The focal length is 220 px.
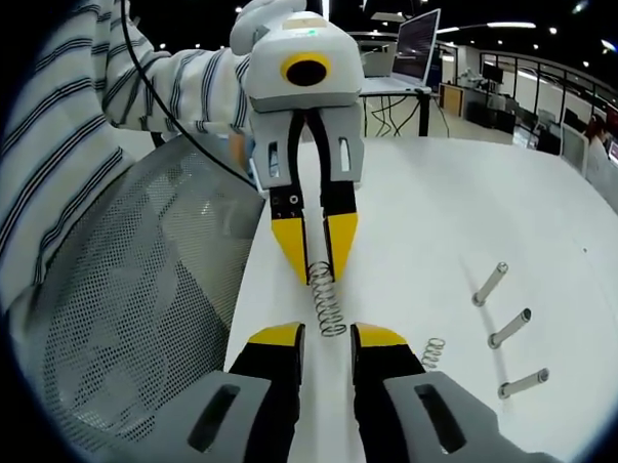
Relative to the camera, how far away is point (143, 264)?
0.584 feet

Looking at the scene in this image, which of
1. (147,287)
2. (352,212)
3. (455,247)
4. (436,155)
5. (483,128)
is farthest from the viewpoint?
(483,128)

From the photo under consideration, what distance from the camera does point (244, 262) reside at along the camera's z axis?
30.5 centimetres

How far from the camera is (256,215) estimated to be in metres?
0.347

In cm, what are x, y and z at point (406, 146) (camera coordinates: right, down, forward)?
(24.2, -21.4, 47.7)

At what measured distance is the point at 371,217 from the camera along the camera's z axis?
294mm

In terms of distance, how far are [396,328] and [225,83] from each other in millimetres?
301

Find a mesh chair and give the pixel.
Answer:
(141,320)

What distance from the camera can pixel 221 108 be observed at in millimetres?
199

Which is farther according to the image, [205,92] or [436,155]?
[436,155]

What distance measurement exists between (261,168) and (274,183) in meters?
0.015

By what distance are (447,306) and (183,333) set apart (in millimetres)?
275

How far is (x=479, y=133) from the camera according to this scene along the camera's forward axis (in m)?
2.544

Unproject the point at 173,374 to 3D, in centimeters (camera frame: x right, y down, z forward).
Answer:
(-13.7, 14.0, 14.9)

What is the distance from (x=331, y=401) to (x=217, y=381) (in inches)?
5.11

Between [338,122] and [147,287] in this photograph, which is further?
[147,287]

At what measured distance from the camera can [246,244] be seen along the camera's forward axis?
318 millimetres

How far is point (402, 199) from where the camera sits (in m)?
0.317
